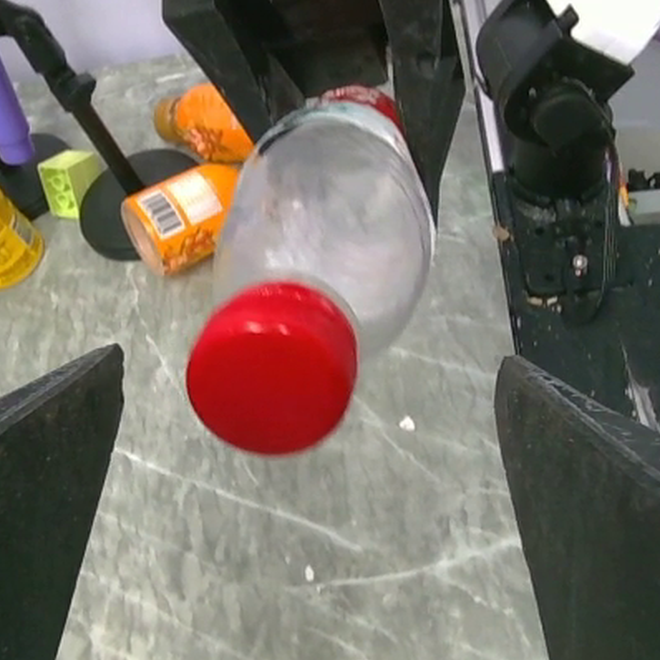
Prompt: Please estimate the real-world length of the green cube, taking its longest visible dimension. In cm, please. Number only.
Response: 5.9

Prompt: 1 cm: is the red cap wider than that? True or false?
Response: True.

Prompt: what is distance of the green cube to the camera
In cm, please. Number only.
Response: 55.0

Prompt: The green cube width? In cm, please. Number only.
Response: 4.2

